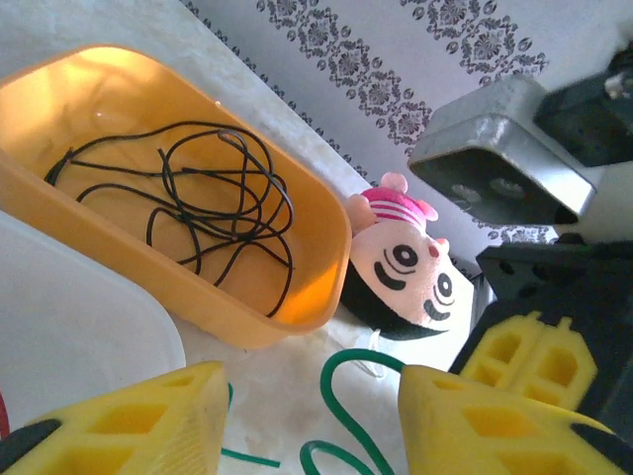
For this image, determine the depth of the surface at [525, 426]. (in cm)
about 6.7 centimeters
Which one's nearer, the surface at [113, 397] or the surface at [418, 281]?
the surface at [113, 397]
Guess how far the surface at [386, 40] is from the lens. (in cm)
about 51.0 centimeters
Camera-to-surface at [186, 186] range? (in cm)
about 33.6 centimeters
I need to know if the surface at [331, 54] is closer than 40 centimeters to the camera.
nope
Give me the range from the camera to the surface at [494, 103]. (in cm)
about 9.9 centimeters
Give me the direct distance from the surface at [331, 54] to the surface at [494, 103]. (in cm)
about 50.2 centimeters
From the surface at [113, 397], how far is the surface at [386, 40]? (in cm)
about 54.4 centimeters
